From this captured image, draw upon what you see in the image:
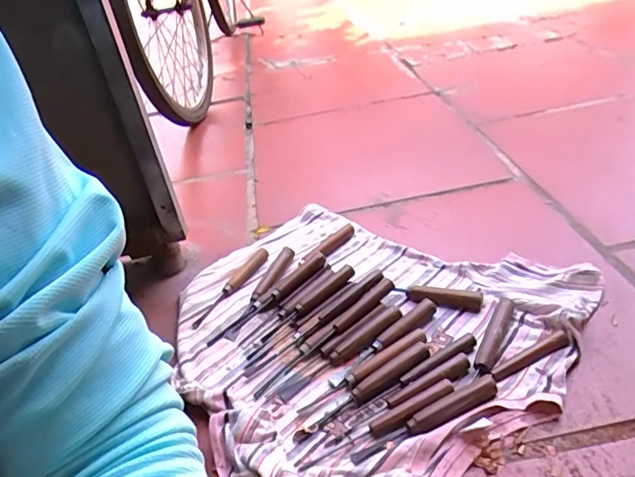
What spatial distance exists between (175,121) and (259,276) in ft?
2.59

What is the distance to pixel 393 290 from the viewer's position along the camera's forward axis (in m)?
0.72

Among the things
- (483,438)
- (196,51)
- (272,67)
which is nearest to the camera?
(483,438)

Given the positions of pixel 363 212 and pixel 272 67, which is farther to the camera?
pixel 272 67

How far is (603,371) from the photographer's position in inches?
22.68

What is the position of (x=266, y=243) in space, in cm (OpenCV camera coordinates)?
(-9.3, 0.8, 90.4)

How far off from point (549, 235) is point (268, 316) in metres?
0.51

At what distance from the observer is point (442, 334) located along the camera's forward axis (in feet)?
2.12

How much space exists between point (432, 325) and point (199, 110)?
1.20 meters

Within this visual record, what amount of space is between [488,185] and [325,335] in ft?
1.72

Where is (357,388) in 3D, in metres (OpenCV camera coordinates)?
(0.047, 0.174, 0.579)

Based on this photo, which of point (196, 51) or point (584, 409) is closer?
point (584, 409)

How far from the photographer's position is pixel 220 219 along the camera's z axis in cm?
105.4

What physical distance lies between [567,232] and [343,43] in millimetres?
2187

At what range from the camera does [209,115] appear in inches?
66.16

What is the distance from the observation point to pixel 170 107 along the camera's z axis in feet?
4.70

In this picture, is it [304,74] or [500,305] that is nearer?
[500,305]

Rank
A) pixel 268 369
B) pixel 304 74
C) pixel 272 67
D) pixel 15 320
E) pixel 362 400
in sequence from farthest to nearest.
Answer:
pixel 272 67 > pixel 304 74 > pixel 268 369 > pixel 362 400 > pixel 15 320

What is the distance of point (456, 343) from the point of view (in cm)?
61.8

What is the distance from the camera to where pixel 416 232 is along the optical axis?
0.89 metres

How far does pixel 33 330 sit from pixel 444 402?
472 mm

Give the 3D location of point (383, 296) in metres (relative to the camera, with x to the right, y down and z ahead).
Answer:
(0.094, 0.082, 0.705)

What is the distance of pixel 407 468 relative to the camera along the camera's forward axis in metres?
0.50
